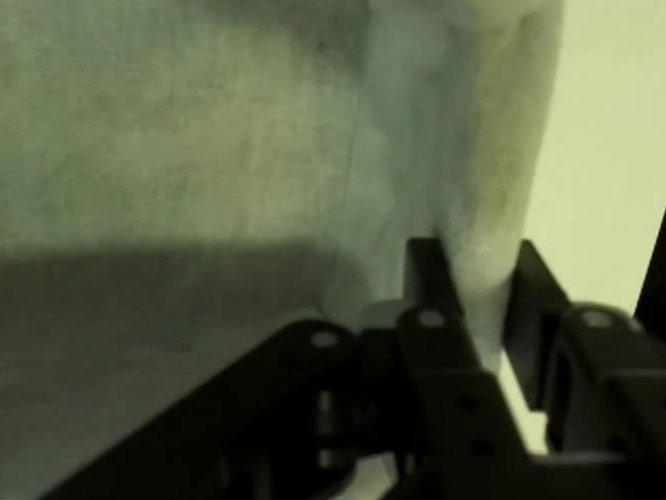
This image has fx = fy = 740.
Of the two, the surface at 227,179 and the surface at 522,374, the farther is the surface at 227,179.
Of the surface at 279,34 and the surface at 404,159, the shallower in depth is the surface at 404,159.
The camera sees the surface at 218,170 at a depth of 23.3 cm.
